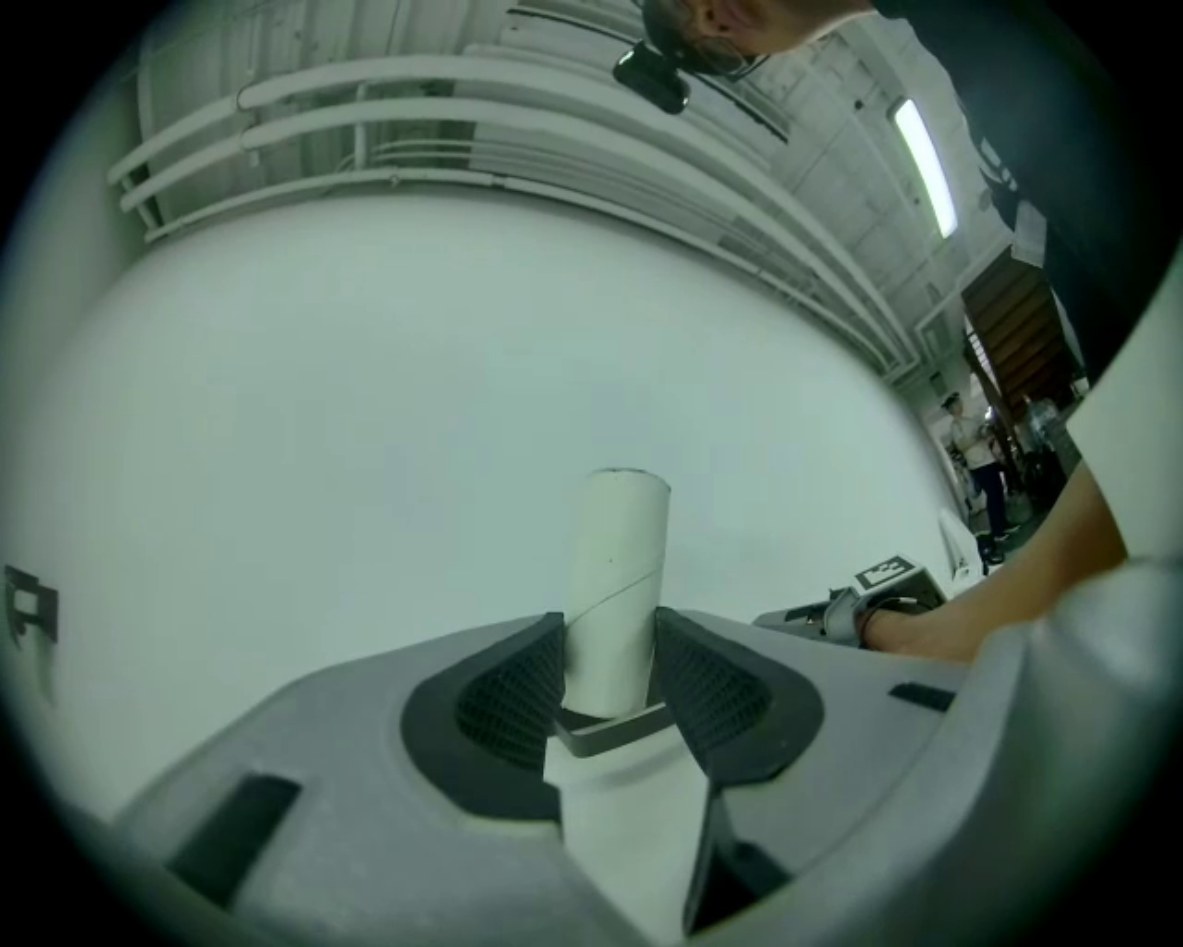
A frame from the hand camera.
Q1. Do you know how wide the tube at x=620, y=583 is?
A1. About 3.9cm.

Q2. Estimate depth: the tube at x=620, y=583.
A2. About 11.2cm.

